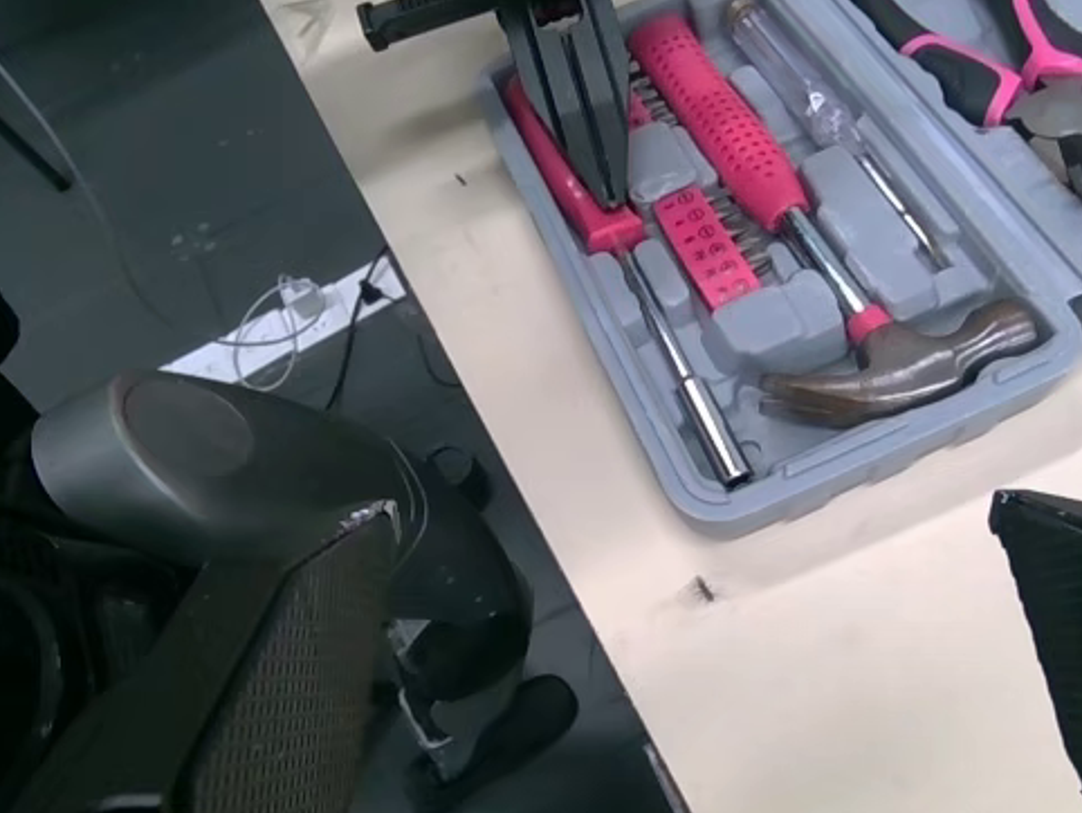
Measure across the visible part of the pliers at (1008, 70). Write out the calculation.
Actual size ≈ 4.6 cm
Opposite edges: (961, 113), (1065, 20)
Size in the image = sqrt((1065 - 961)^2 + (113 - 20)^2) = 140 px
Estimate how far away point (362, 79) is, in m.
0.352
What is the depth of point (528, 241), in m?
0.304
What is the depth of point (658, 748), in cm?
22.5
